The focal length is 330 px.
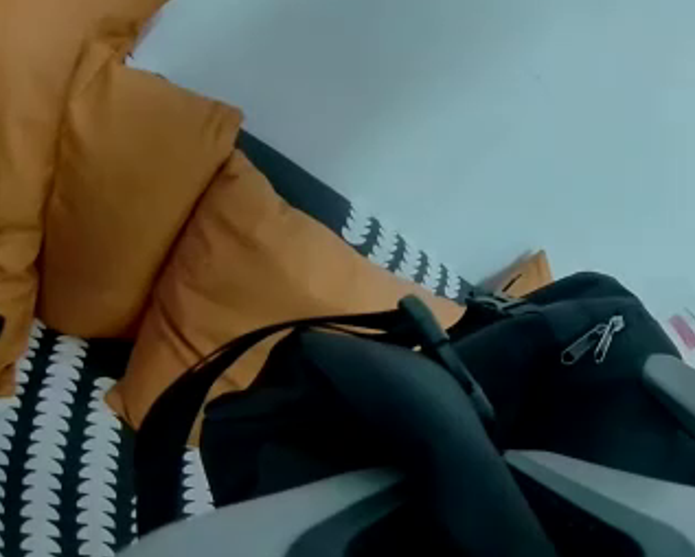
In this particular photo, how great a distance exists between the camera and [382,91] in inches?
18.93

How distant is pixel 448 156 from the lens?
0.556 m

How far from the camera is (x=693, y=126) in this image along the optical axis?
44.1cm

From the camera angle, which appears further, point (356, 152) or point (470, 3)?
point (356, 152)

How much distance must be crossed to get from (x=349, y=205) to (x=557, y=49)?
0.447 metres

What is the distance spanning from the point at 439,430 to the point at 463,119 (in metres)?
0.548

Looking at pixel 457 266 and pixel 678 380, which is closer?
pixel 678 380

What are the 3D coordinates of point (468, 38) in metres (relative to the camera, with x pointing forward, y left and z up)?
(0.414, -0.147, 0.362)

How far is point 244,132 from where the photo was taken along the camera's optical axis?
0.519m

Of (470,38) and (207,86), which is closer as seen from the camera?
(470,38)

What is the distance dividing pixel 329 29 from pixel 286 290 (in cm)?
35.7

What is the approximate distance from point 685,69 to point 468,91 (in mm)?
477

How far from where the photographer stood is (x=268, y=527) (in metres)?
0.070

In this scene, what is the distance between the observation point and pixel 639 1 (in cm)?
31.0

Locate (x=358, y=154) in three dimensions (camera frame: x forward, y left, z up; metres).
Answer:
(0.555, -0.010, 0.206)

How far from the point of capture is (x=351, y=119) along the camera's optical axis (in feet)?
1.685

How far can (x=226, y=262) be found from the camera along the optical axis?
0.444 metres

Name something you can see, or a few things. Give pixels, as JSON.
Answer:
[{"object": "black shoulder strap", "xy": [174, 415]}]
